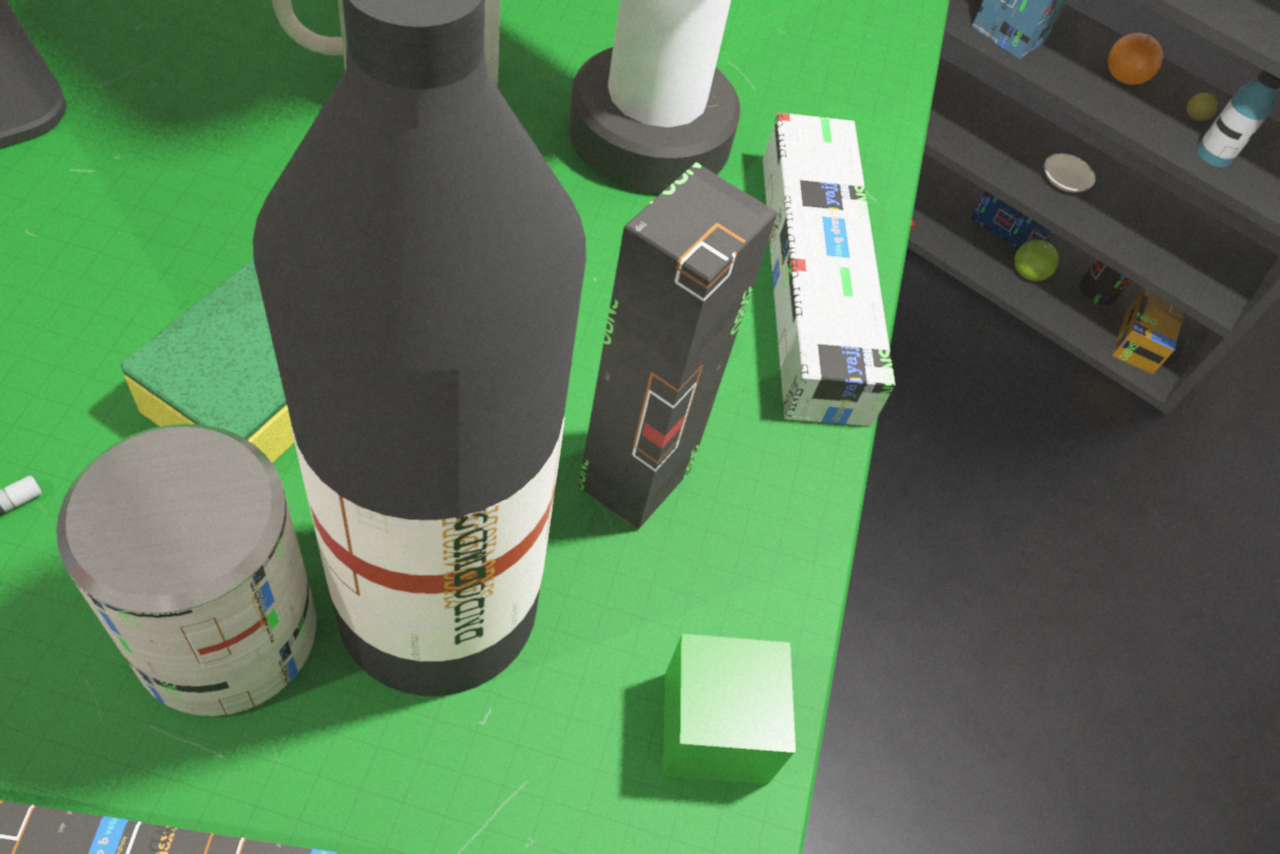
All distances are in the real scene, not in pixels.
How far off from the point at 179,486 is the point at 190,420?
0.11 meters

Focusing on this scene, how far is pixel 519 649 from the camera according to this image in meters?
0.47

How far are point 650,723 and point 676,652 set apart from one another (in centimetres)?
3.8

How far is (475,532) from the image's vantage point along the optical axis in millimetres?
350

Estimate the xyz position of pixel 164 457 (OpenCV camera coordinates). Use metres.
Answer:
(-0.167, 0.011, 0.386)

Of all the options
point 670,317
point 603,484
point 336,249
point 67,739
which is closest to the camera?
point 336,249

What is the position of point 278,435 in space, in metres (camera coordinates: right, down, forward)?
(-0.165, 0.004, 0.503)

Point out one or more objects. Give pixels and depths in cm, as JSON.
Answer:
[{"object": "can", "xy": [191, 566], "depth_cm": 36.5}, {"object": "cube", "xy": [728, 710], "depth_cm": 43.1}]

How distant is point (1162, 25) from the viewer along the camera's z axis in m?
2.31

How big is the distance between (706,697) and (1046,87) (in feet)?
4.39

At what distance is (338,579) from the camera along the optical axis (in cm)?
40.0

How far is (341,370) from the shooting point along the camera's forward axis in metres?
0.28

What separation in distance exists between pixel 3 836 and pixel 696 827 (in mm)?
254

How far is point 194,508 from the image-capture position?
0.38m

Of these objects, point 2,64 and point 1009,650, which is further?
point 1009,650

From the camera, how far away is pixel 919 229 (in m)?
1.85

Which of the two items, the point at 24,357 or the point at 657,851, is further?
the point at 24,357

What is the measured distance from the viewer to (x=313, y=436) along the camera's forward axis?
0.32 metres
